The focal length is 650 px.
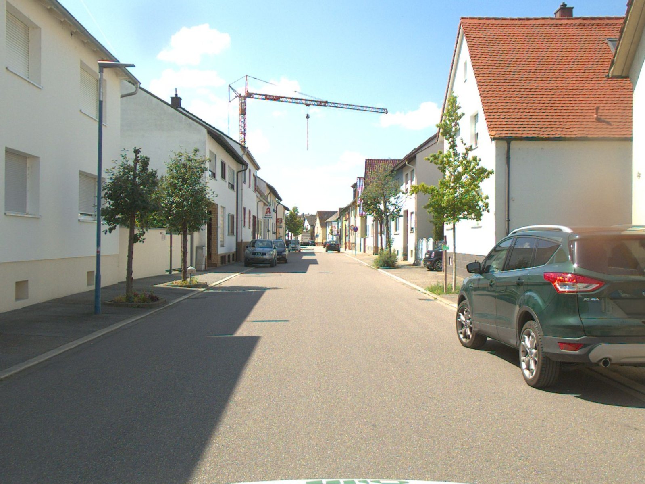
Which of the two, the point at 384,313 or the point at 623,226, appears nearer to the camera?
the point at 623,226

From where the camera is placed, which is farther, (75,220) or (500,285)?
(75,220)

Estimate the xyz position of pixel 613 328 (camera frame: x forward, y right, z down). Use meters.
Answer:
(5.91, 2.64, 0.75)

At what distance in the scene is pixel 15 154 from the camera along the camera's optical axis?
551 inches

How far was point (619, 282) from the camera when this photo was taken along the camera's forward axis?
596cm

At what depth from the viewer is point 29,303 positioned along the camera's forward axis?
1406 cm

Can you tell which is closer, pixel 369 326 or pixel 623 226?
pixel 623 226

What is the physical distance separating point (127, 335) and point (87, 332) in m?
0.72

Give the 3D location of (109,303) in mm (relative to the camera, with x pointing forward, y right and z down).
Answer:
(14904, -4873, 1335)

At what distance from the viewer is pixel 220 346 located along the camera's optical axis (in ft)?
31.8

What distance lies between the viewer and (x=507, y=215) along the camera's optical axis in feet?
70.9

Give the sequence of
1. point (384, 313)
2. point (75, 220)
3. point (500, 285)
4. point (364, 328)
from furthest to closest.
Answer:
point (75, 220) → point (384, 313) → point (364, 328) → point (500, 285)

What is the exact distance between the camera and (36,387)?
278 inches

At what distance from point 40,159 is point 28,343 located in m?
6.31

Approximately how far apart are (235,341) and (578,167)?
15.7m

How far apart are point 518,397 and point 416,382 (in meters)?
1.15

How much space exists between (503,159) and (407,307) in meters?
8.23

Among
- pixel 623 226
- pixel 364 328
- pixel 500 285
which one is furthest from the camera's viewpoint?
pixel 364 328

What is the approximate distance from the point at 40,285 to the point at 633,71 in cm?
1310

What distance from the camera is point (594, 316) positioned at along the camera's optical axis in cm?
610

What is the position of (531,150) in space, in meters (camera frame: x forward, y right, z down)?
(21.67, 6.97, -2.90)

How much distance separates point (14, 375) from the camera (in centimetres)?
766

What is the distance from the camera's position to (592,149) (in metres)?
21.7
